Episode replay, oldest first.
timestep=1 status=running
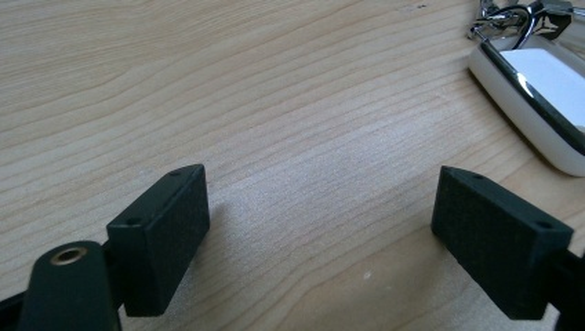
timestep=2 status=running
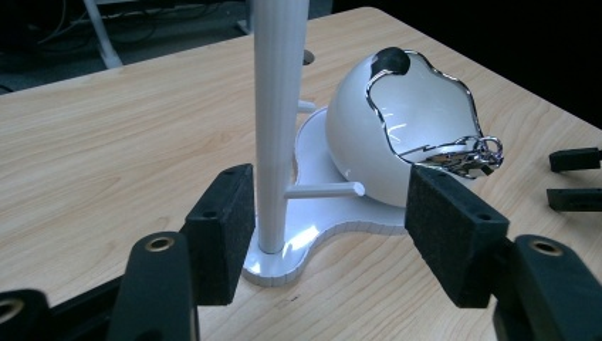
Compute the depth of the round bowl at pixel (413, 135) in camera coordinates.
~30.0 centimetres
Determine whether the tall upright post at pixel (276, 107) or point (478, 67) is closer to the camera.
the tall upright post at pixel (276, 107)
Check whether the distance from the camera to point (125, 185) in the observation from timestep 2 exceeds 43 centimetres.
no
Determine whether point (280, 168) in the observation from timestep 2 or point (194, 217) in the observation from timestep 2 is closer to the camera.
point (194, 217) in the observation from timestep 2
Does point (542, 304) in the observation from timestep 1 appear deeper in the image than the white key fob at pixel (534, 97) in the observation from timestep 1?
no
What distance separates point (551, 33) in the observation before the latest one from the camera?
~14.0 centimetres
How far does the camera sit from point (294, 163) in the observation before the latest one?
~11.5 centimetres
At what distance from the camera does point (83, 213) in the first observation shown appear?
~10.6 centimetres
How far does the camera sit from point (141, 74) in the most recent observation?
~37.7 centimetres
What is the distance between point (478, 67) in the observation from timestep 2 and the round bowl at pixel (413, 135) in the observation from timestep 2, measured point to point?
~28.1 centimetres
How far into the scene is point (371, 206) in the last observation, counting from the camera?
~26.6 centimetres
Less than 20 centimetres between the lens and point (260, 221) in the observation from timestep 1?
yes
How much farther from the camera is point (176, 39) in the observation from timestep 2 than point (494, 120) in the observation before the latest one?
155.8 centimetres
